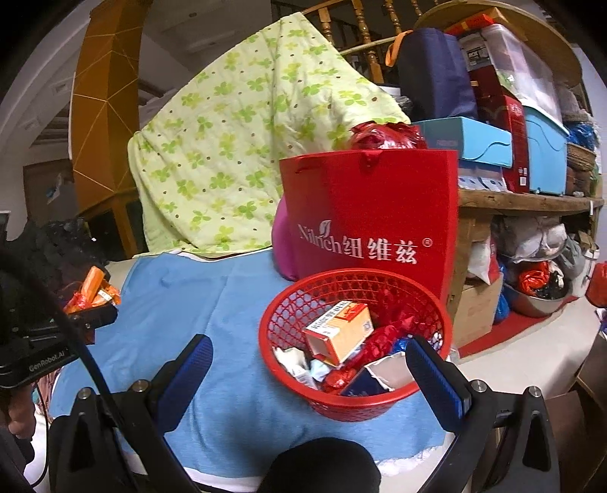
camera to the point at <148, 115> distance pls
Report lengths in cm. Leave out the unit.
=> 264.2
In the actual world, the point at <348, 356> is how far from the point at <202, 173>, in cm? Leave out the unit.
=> 115.8
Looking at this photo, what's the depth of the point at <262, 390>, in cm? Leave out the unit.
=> 32.9
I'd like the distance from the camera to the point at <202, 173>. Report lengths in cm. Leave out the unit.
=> 106.4
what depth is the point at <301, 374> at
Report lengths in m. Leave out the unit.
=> 0.244
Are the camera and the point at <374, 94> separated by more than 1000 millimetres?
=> nope
